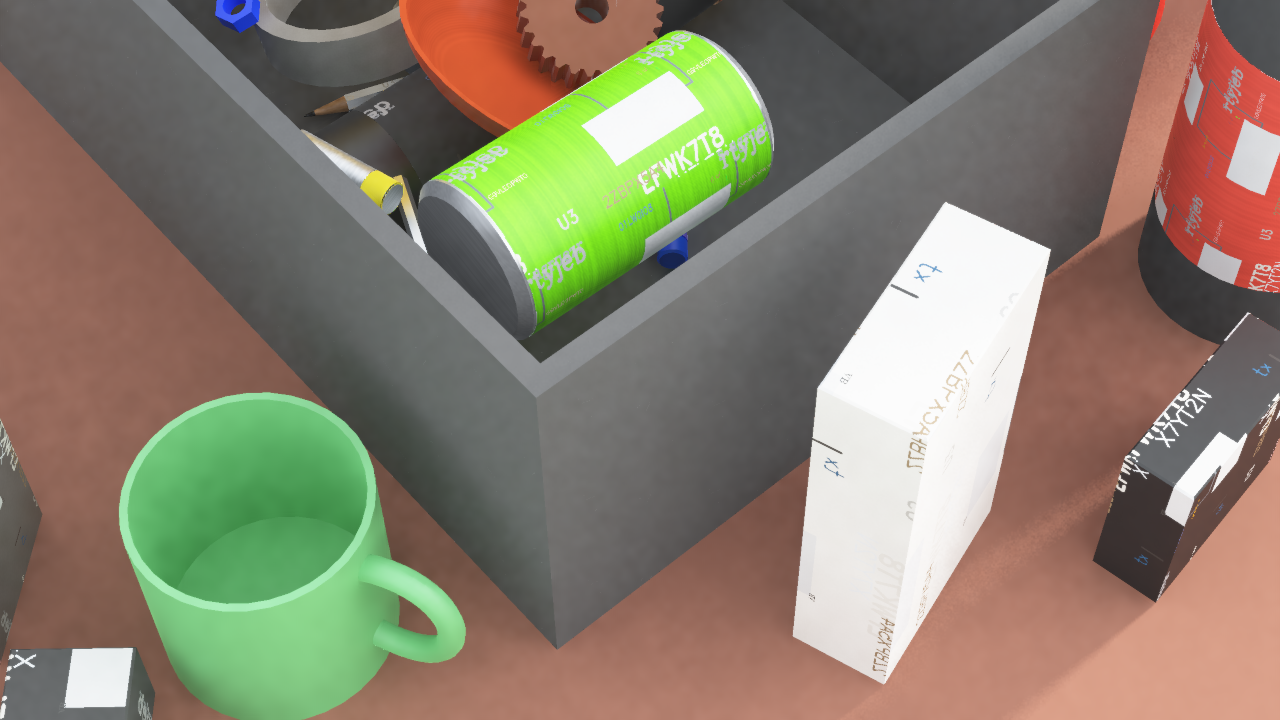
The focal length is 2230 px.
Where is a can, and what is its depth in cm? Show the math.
Position in the image: (598, 181)
Opposite edges: (549, 106), (649, 256)
Apparent size = √((649 − 549)² + (256 − 106)²) = 180 px
Physical size ≈ 6.5 cm
Distance from the camera = focal length × physical size ÷ apparent size = 2230 × 6.5 ÷ 180 = 80.5 cm
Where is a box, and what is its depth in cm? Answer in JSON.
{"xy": [1195, 461], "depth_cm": 79.7}
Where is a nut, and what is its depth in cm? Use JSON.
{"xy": [241, 18], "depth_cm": 93.3}
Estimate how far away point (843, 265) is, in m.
0.795
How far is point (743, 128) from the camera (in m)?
0.810
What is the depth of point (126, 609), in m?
0.853
